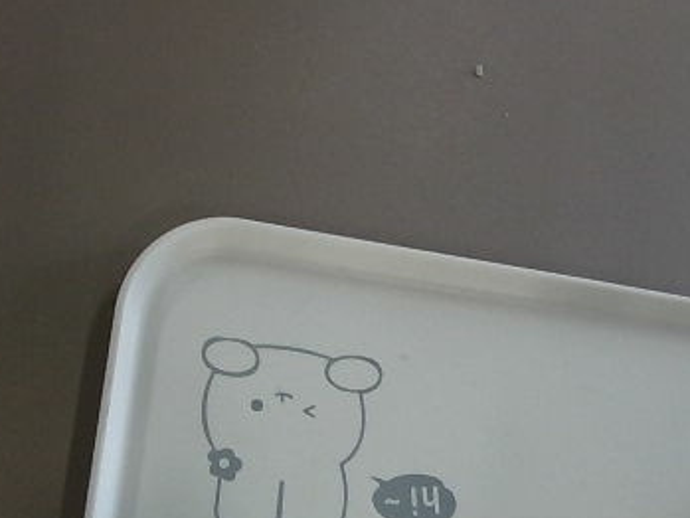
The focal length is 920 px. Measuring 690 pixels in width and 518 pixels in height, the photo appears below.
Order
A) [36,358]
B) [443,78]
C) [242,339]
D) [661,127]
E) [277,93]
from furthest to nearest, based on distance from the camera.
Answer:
[661,127]
[443,78]
[277,93]
[242,339]
[36,358]

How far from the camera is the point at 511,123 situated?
1.134 ft

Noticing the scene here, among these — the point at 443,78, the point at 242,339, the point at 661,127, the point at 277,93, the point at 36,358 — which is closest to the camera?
the point at 36,358

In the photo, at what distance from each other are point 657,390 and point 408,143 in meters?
0.126

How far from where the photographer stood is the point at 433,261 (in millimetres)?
314

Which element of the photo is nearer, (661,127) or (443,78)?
(443,78)

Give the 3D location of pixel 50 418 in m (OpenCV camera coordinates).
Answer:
(-0.088, 0.048, 0.269)

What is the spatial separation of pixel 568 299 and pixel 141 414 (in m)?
0.155

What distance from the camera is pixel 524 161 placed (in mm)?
344

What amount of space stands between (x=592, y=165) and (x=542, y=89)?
3.4 centimetres

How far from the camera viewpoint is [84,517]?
0.838 feet

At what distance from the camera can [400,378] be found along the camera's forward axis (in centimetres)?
30.6

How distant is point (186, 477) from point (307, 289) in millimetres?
72

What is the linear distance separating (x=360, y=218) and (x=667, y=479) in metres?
0.141

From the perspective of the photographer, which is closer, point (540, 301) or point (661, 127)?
point (540, 301)

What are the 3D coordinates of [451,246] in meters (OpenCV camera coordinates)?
(0.037, -0.004, 0.326)

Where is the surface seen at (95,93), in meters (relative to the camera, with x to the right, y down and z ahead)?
(-0.081, -0.054, 0.298)

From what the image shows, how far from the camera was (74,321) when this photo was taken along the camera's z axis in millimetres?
278

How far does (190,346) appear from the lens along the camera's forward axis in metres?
0.286

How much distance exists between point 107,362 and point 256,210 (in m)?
0.073

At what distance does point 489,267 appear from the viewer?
318 millimetres

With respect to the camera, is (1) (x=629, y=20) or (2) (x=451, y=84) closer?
(2) (x=451, y=84)

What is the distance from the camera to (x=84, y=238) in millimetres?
285
